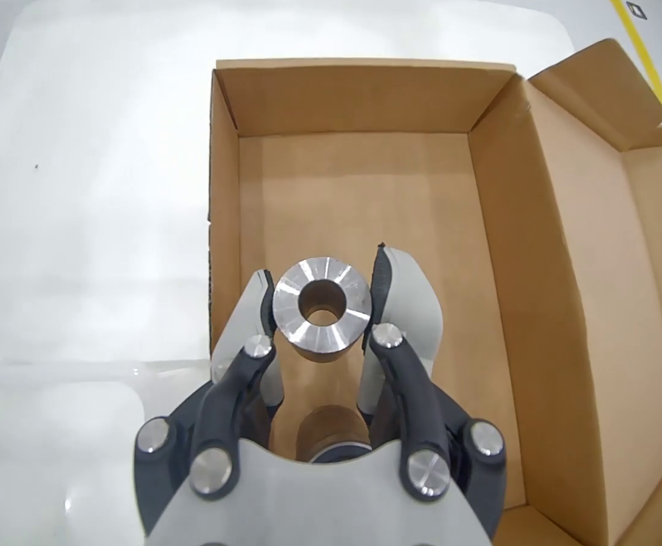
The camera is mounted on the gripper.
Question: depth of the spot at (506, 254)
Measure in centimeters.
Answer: 21.8

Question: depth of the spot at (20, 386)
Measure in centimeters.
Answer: 19.5

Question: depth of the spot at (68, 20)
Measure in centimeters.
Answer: 25.2

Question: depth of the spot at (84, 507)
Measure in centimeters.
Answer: 18.4

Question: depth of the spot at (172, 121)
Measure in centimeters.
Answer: 24.1

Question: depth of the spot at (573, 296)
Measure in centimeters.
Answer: 16.7

